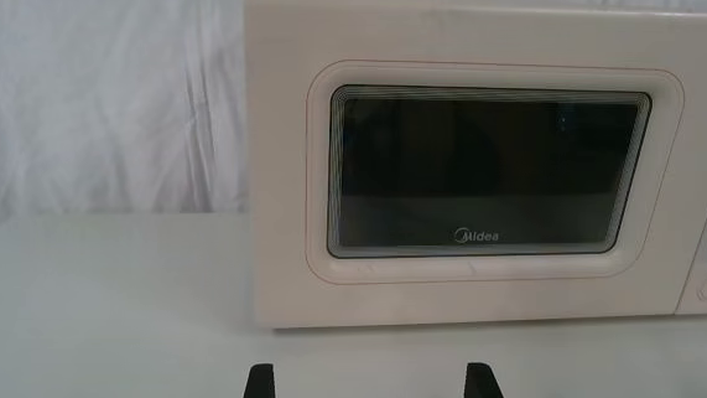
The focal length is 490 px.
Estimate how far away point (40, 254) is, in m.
0.51
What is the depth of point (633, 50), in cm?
32.1
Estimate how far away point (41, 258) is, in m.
0.51
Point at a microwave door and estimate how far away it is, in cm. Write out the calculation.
Pixel: (488, 172)
Edge pixels: (329, 171), (631, 178)
Size in pixels = sqrt((631 - 329)^2 + (178 - 171)^2) = 302 px
Real size: about 22.7 cm
Distance from the camera = focal length * real size / size in pixels = 490 * 22.7 / 302 = 36.8 cm
